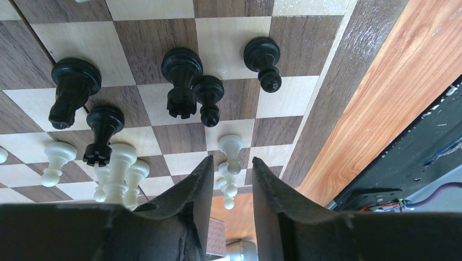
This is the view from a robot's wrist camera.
Q: How far do the fingertips need to slide left or right to match up with the checkered wooden board at <119, 33>?
A: About 43 mm to the left, I think.
